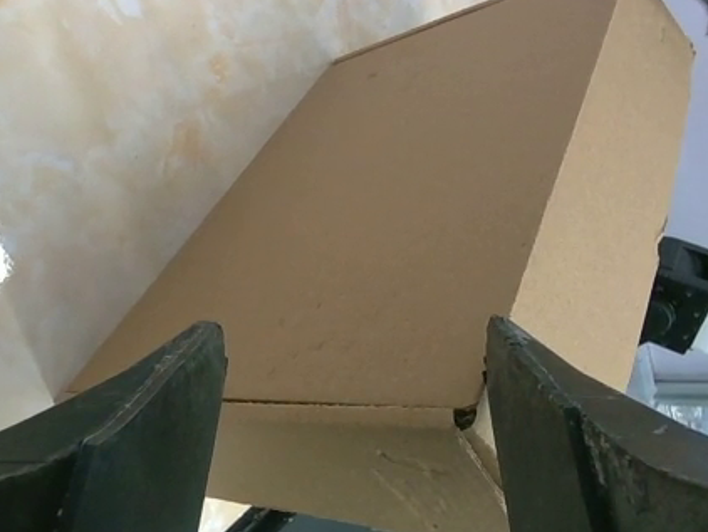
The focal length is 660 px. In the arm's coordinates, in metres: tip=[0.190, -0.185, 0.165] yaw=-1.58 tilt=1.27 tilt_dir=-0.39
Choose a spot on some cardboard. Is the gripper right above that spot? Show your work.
Cardboard: pixel (470, 170)
Where the gripper would land: (35, 358)
Gap right in the picture ≈ 0.071 m
Gap up in the picture ≈ 0.061 m
Picture right, in the arm's axes = (cos(yaw), sin(yaw)) = (cos(-1.58), sin(-1.58)) = (-0.009, -1.000)
Picture up, in the arm's axes = (-sin(yaw), cos(yaw)) = (1.000, -0.009)
Move = gap right * picture right + gap up * picture up = 0.071 * (-0.009, -1.000) + 0.061 * (1.000, -0.009) = (0.060, -0.072) m
New position = tip + move = (0.190, -0.185) + (0.060, -0.072) = (0.250, -0.257) m
Length of the move = sqrt(0.060^2 + (-0.072)^2) = 0.094 m
Lined up (within 0.02 m)? 0.094 >= 0.02, so no
